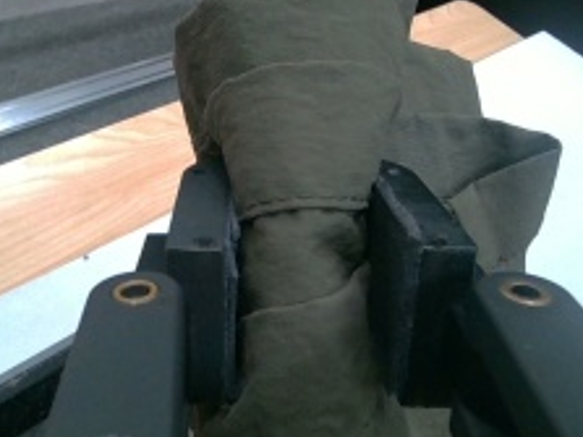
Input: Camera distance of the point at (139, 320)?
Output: 6.6 cm or so.
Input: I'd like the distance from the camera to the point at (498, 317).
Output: 7.0 cm from the camera.
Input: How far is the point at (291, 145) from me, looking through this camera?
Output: That's 9.2 cm.
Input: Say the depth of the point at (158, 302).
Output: Depth: 7.0 cm.
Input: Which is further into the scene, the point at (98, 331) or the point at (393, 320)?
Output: The point at (393, 320) lies farther out.
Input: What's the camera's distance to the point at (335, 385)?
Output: 9.0 cm.
